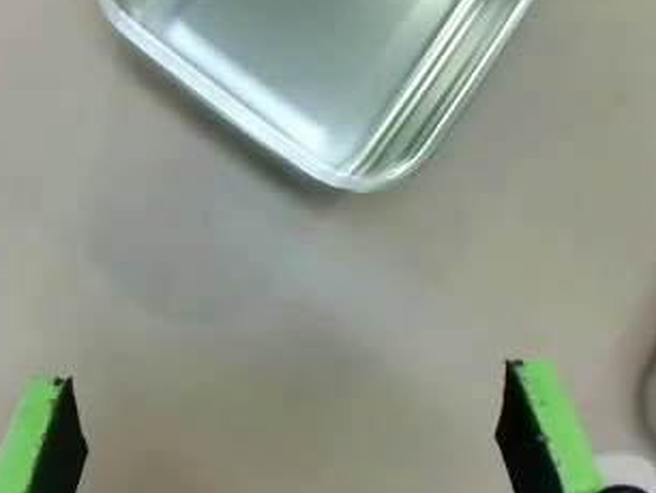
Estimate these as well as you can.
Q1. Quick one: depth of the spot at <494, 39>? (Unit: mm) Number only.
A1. 253

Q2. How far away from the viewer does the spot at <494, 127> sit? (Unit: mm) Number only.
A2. 310

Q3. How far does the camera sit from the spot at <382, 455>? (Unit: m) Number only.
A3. 0.289

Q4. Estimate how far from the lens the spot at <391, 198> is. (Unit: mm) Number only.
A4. 297

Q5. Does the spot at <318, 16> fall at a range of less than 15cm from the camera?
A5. No.

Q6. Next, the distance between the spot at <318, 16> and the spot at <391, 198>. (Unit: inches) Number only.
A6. 3.0

